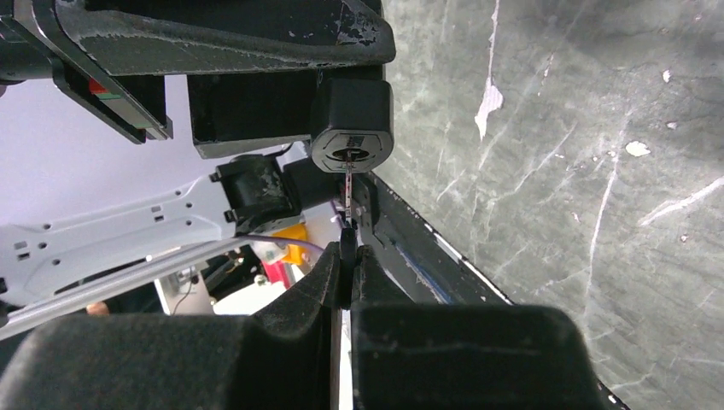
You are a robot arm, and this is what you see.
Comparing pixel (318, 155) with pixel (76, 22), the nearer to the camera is pixel (76, 22).
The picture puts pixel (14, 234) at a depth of 312 millimetres.
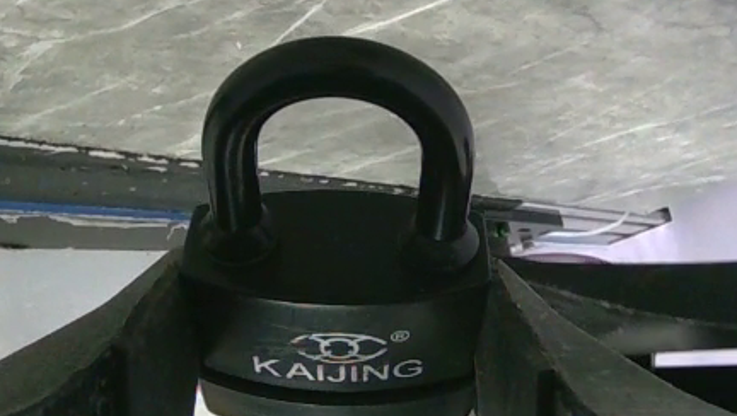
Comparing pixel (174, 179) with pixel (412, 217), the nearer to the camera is pixel (412, 217).
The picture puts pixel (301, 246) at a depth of 128 millimetres.
